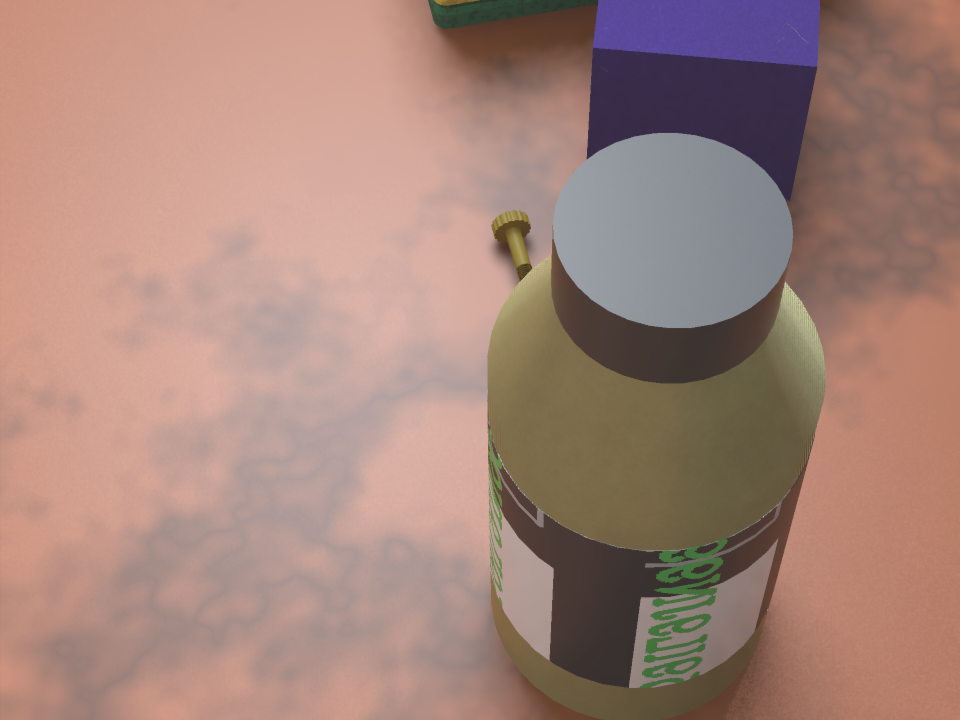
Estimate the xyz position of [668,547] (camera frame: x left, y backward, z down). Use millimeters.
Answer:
(-26, -273, 26)

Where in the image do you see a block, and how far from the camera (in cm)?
(707, 75), 35.5 cm

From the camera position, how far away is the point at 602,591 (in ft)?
0.942

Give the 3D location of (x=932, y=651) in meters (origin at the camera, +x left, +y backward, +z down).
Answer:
(-0.076, -0.334, 0.049)

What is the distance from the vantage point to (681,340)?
24.4 centimetres

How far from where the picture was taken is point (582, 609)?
29.4 centimetres

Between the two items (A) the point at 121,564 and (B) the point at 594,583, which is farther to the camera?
(A) the point at 121,564

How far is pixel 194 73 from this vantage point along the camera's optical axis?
15.80 inches

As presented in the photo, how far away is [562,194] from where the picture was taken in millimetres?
252

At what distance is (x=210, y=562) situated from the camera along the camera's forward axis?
0.344 meters

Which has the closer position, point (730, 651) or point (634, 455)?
point (634, 455)

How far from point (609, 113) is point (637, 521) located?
0.121 m

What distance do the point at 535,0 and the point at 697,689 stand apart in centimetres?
15.3

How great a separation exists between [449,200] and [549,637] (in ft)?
0.348

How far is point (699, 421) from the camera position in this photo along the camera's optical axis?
257 mm

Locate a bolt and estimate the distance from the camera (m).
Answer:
[513,235], 0.373 m

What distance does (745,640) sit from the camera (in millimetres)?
317

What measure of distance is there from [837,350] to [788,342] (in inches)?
4.12

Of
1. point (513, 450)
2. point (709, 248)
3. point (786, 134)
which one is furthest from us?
point (786, 134)
